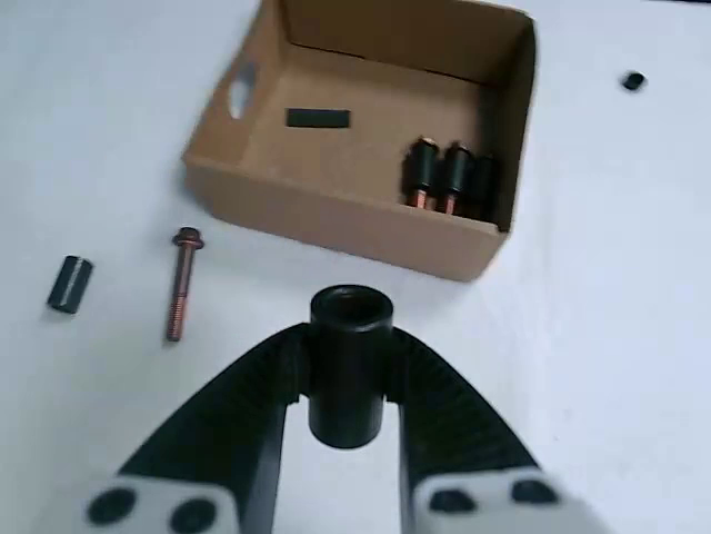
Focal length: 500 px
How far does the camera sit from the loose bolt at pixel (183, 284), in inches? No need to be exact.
12 inches
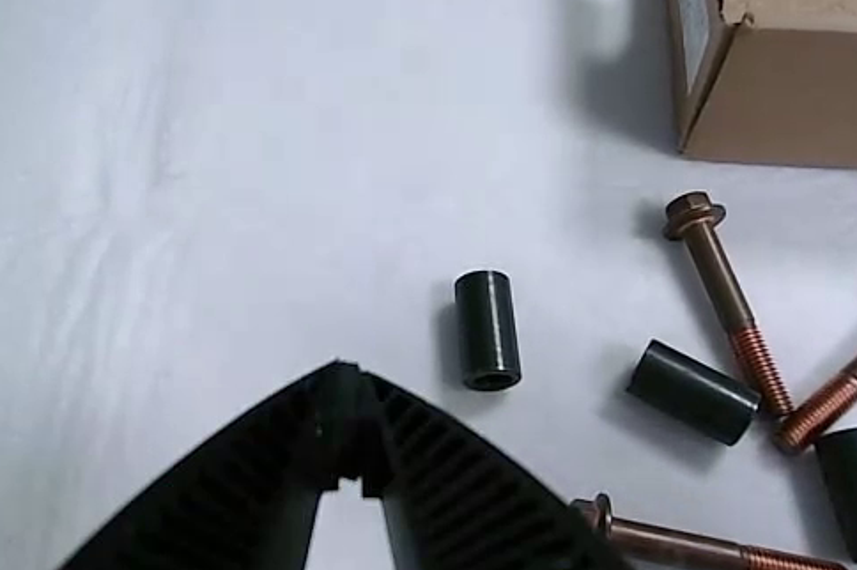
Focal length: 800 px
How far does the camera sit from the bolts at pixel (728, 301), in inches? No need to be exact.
10 inches
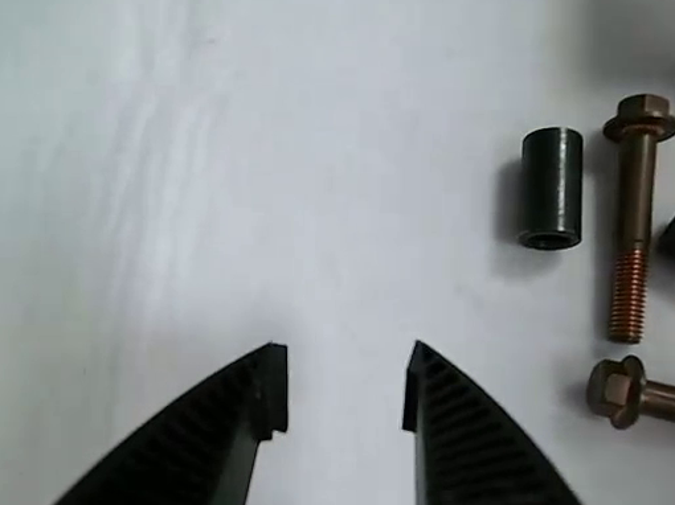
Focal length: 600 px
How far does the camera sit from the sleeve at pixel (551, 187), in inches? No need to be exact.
7 inches
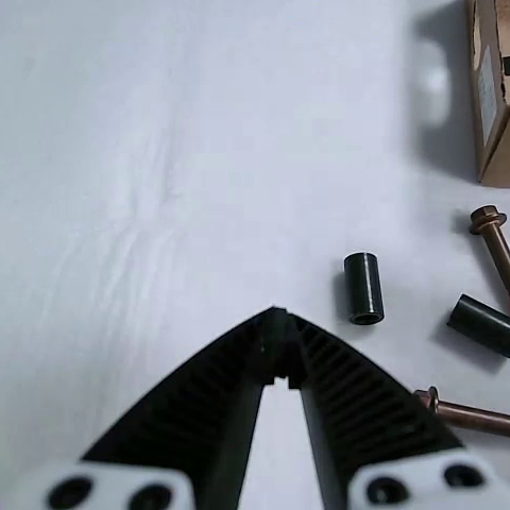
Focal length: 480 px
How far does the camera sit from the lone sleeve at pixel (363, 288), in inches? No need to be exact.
10 inches
